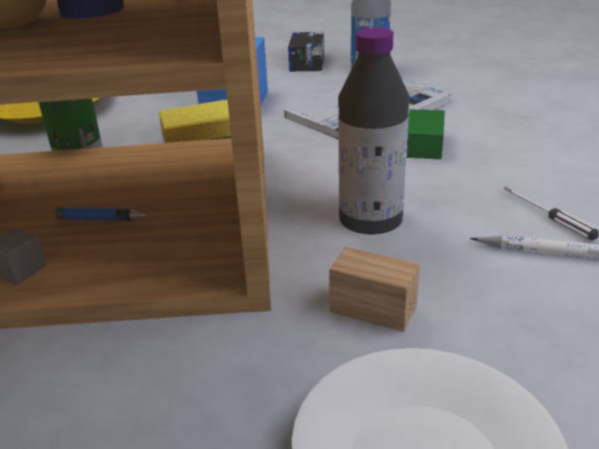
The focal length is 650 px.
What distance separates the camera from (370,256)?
0.489 meters

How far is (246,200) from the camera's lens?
450mm

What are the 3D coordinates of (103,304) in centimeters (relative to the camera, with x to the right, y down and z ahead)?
(-15.1, 6.2, 49.2)

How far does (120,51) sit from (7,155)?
0.371 meters

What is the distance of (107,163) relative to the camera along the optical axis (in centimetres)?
69.9

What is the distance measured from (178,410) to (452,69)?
0.699m

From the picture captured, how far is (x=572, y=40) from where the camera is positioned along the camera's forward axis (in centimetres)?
103.5

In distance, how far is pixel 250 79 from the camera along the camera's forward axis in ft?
1.326

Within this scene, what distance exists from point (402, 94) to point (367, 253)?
13.9cm

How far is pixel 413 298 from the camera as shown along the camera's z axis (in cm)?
48.4

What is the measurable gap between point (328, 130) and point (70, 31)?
1.189 ft

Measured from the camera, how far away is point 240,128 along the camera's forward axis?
0.421 meters

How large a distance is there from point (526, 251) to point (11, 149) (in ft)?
1.977

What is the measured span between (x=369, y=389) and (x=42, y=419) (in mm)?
215

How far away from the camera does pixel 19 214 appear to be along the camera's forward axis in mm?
613

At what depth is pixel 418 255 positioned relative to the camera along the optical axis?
56.0cm

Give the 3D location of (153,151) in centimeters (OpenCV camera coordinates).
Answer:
(-16.3, -8.3, 72.0)

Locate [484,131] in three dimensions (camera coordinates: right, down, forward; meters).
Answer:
(0.216, -0.109, 0.766)
